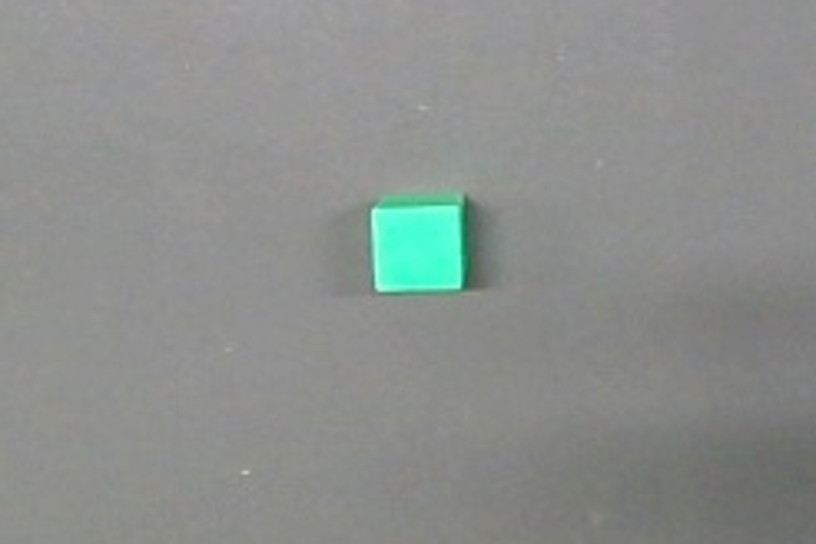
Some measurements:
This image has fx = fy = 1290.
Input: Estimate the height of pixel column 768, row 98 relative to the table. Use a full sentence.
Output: Measured up from the table, pixel column 768, row 98 is at 0 mm.
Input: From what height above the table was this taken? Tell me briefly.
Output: The lens's height over the table is 555 mm.
